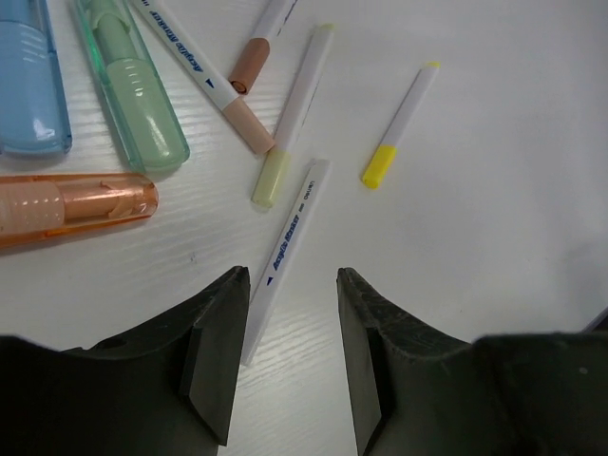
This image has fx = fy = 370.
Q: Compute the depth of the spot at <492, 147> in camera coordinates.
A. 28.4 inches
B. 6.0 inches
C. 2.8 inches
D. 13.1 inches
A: D
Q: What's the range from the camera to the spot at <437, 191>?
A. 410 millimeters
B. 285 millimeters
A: B
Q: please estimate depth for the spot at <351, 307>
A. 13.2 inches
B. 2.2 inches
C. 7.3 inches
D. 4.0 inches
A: D
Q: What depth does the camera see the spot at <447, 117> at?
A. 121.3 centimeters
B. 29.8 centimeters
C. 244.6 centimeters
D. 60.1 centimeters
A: B
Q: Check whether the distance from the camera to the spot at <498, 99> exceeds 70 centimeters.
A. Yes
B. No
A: B
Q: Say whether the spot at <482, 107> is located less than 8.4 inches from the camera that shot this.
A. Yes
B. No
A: B
